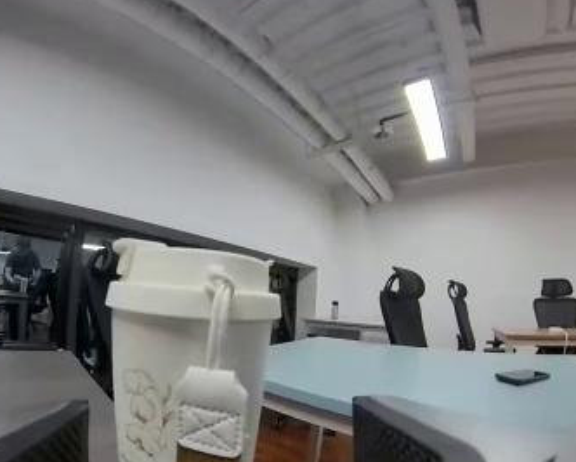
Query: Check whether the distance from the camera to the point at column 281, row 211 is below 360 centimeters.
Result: Yes
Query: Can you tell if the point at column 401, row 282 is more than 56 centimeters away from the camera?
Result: Yes
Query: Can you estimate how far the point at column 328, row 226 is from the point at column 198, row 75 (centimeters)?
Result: Looks like 240.7 centimeters.
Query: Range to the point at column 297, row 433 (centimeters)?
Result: Somewhere near 151.4 centimeters.
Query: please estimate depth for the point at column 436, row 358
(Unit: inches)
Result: Estimated at 31.6 inches.
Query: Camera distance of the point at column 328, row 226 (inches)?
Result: Approximately 143.4 inches.
